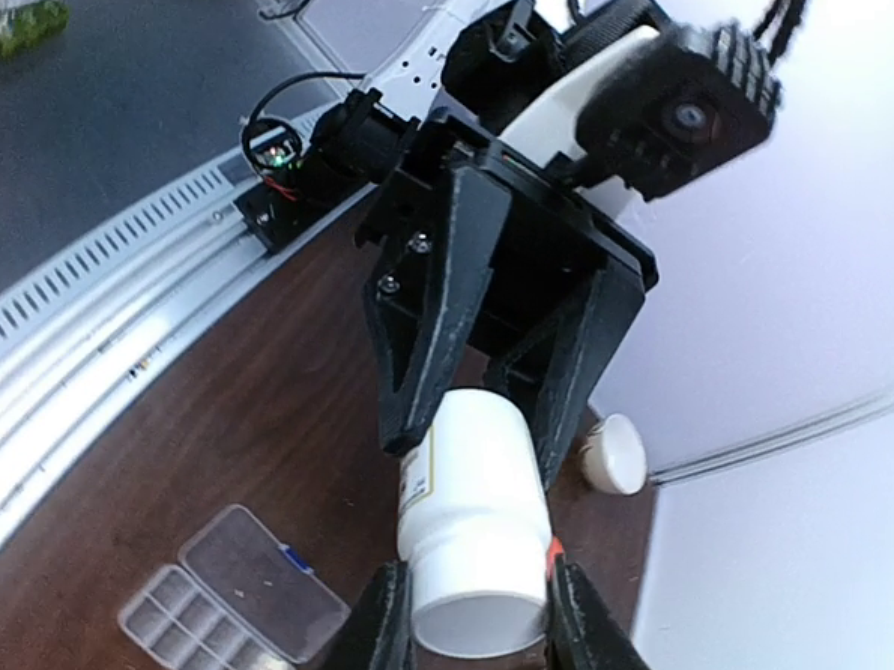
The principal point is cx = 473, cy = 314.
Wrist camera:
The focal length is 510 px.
What move, in cm along the camera axes (x right, y up, z backward), would bring the gripper's fingertips exactly to the small white bottle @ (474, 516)?
(-0.1, 1.6, 0.0)
Can you work out the 3D position of the printed label relative to the camera? Please use x right, y up, z backward and give the numbers in cm.
(-1.2, -3.4, -11.1)
